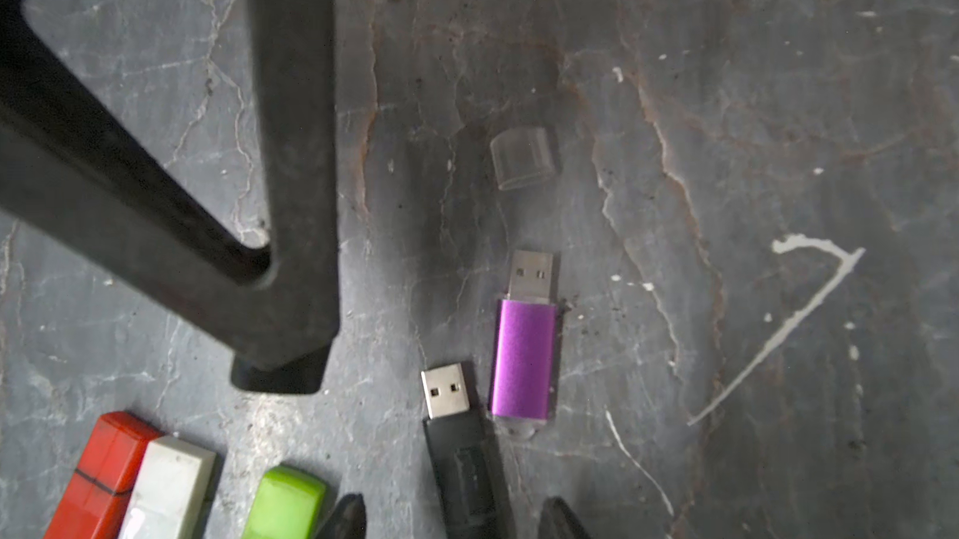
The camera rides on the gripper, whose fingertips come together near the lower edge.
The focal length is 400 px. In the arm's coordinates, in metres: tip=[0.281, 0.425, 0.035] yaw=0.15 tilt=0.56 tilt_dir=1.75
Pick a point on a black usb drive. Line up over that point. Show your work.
Black usb drive: at (452, 429)
Where the gripper would land: (461, 483)
Gap right in the picture ≈ -0.003 m
Gap up in the picture ≈ 0.015 m
Picture right, in the arm's axes = (cos(yaw), sin(yaw)) = (cos(0.15), sin(0.15)) = (0.989, 0.149)
Picture up, in the arm's axes = (-sin(yaw), cos(yaw)) = (-0.149, 0.989)
Move = gap right · picture right + gap up · picture up = -0.003 · (0.989, 0.149) + 0.015 · (-0.149, 0.989) = (-0.005, 0.014) m
Target = tip + move = (0.281, 0.425) + (-0.005, 0.014) = (0.276, 0.439) m
Distance to move = √((-0.005)² + 0.014²) = 0.015 m
Already lined up (within 0.02 m)? 0.015 < 0.02, so yes
